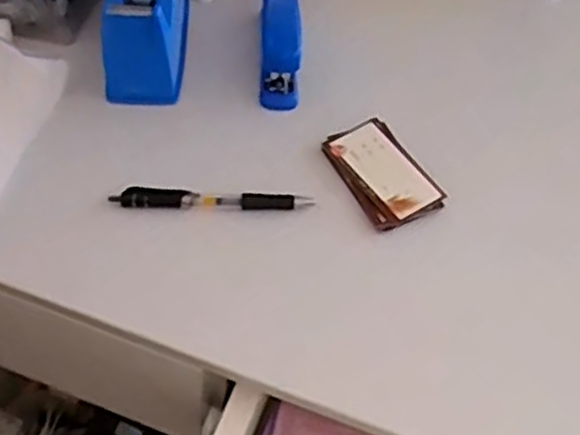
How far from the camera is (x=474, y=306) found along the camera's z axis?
64.9 centimetres

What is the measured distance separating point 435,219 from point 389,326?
0.10 m

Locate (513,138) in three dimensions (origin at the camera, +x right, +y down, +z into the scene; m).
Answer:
(0.193, -0.068, 0.621)

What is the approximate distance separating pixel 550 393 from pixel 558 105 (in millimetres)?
254

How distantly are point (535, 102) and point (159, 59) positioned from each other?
321 mm

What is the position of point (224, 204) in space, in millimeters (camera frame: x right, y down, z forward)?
(-47, -9, 513)

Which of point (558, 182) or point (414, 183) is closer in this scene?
point (414, 183)

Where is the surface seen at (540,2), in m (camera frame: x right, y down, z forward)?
(0.235, -0.202, 0.677)

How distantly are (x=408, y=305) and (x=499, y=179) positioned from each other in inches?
5.40

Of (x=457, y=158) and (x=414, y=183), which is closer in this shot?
(x=414, y=183)

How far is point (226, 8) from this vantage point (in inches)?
25.40

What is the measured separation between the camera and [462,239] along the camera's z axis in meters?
0.64

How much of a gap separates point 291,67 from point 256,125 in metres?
0.06

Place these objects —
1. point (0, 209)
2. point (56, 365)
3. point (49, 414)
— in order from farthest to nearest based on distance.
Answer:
point (49, 414) > point (56, 365) > point (0, 209)

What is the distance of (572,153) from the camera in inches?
24.10

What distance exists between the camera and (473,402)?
25.64 inches

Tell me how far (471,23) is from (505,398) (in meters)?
0.34

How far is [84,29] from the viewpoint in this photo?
2.011 feet

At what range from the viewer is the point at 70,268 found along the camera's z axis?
493 millimetres

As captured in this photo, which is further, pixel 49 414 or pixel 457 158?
pixel 49 414

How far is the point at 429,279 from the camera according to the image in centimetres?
64.6

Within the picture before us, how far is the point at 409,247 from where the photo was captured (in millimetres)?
641

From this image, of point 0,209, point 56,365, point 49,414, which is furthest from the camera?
point 49,414
